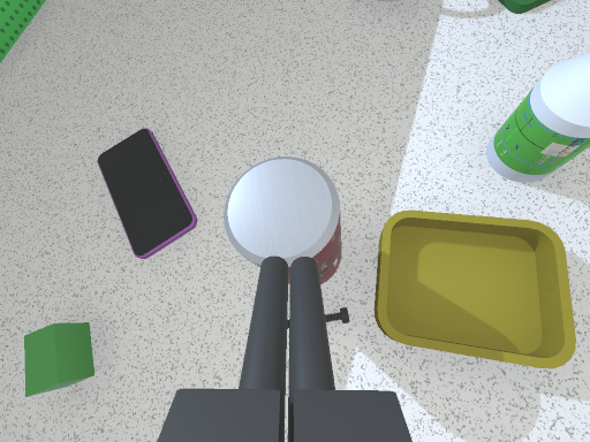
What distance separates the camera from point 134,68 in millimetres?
388

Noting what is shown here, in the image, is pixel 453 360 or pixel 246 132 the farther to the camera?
pixel 246 132

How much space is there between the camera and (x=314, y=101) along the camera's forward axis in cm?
32.4

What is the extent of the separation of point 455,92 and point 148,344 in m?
0.39

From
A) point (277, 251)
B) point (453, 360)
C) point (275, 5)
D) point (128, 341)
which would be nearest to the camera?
point (277, 251)

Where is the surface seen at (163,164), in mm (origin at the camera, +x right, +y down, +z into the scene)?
(-146, -63, 320)

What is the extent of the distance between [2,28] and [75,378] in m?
0.53

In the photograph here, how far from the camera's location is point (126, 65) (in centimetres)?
39.3

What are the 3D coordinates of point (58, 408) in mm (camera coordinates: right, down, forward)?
(-216, 171, 263)

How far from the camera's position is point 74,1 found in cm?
45.9

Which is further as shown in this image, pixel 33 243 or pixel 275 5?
pixel 275 5

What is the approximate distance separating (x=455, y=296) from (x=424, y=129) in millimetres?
164

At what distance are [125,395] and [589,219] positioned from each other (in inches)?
16.85

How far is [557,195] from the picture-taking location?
251mm

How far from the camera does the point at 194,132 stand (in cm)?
33.7

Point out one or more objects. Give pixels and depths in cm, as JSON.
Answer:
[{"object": "bottle", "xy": [545, 124], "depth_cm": 20.1}, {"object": "phone", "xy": [145, 193], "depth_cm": 31.1}, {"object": "can", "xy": [286, 214], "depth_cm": 15.4}, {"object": "tray", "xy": [475, 288], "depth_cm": 23.6}, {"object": "block", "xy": [58, 357], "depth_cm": 24.1}]

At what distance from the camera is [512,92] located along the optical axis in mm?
288

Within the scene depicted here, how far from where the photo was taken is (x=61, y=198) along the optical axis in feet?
1.11
